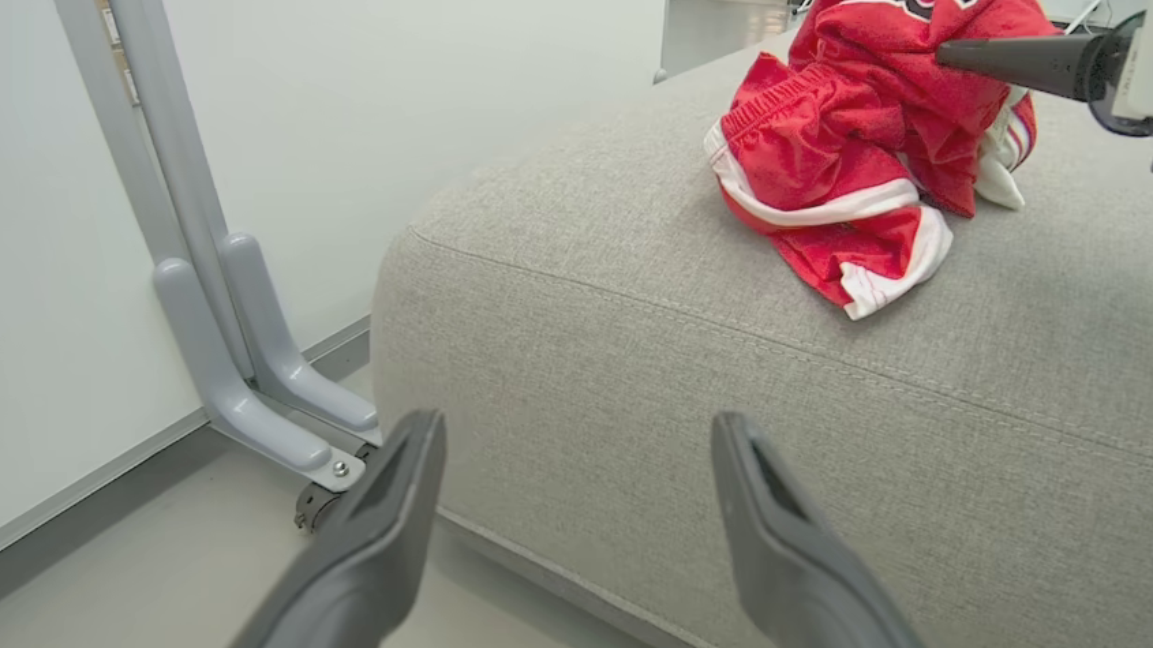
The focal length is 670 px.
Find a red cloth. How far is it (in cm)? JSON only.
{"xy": [852, 112], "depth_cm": 33.4}
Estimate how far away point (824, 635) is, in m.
0.07
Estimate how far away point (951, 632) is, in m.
0.32
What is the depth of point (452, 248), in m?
0.43
